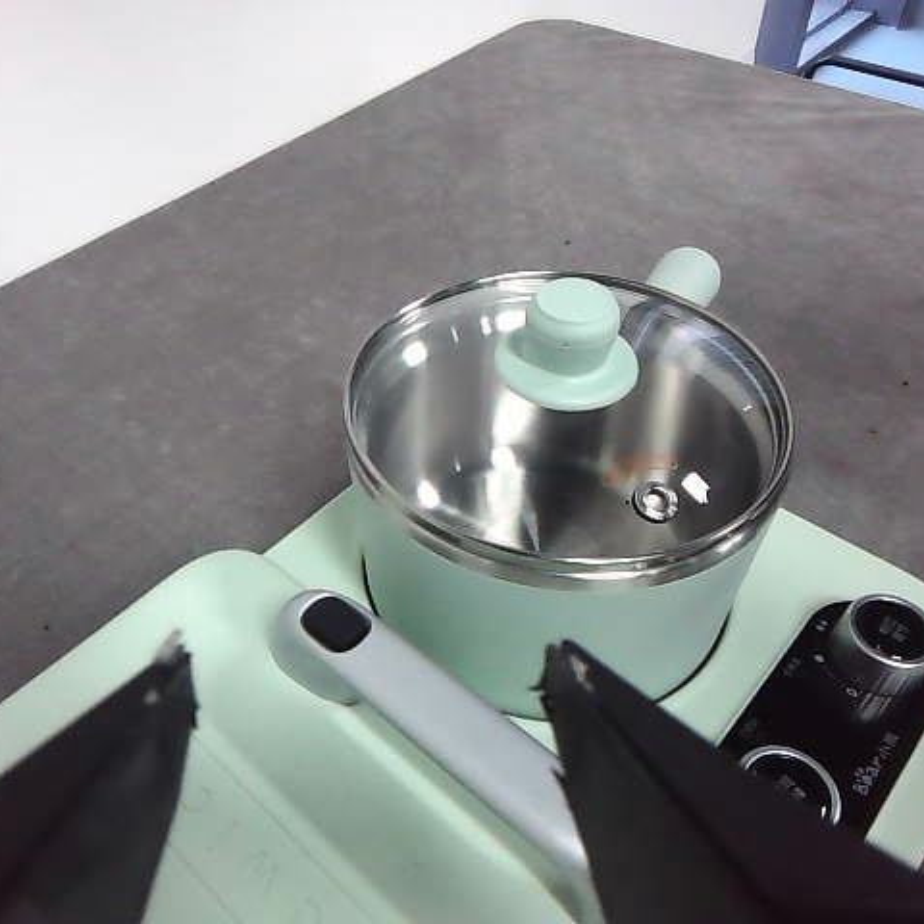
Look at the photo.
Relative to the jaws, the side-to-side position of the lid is 0.055 m right.
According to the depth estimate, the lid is 0.299 m from the camera.
